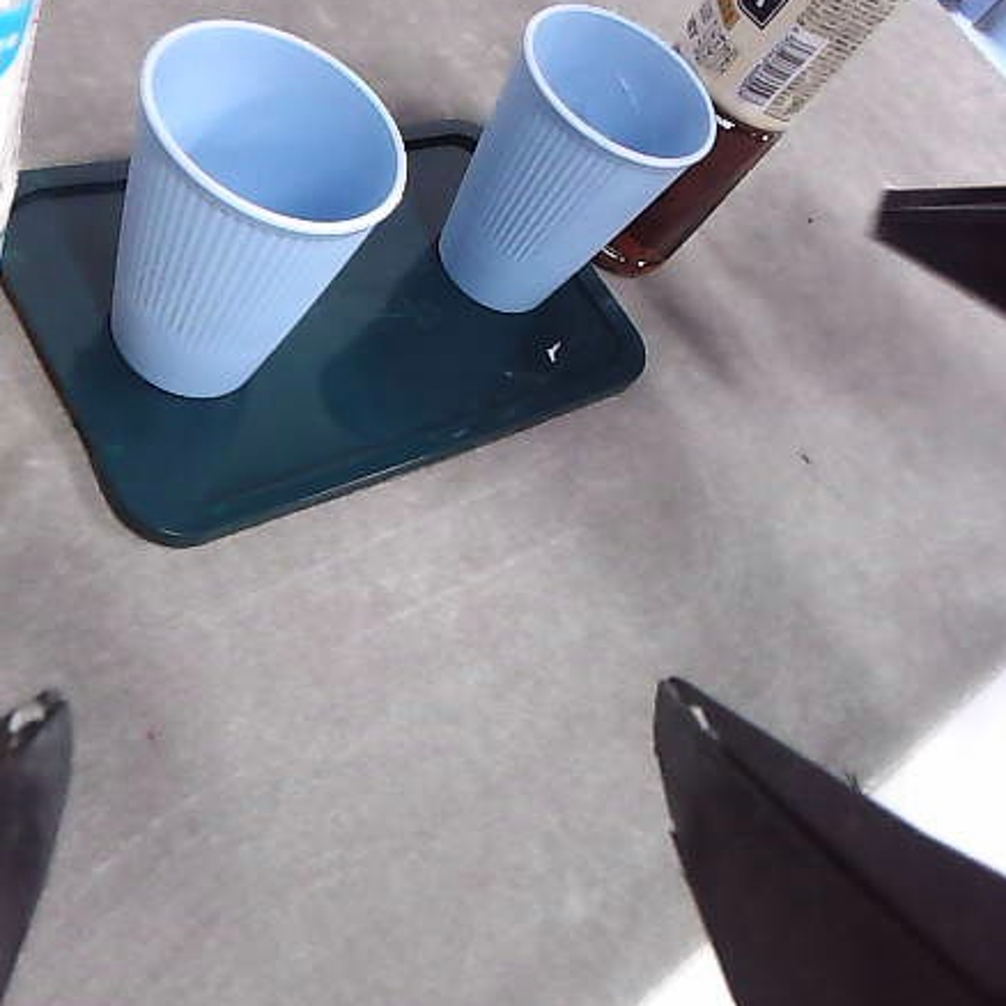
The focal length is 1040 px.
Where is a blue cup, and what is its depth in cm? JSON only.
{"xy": [524, 198], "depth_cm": 41.6}
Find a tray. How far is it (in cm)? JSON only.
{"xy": [398, 377], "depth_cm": 42.8}
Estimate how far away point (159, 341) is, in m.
0.353
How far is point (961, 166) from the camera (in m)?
0.745
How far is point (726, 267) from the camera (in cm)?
56.9
